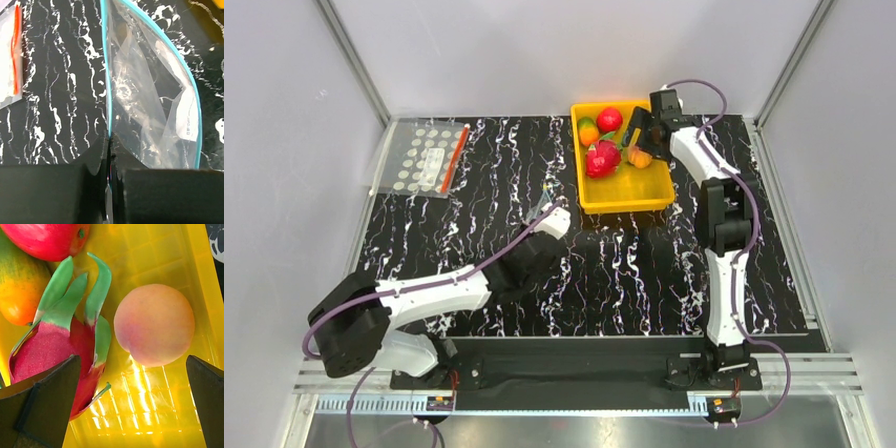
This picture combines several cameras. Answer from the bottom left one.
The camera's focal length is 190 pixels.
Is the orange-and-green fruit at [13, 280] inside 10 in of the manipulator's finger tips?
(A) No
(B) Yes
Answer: (B) Yes
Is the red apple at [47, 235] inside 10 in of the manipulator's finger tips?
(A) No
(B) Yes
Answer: (B) Yes
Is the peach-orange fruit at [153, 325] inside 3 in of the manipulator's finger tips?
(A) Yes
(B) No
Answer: (A) Yes
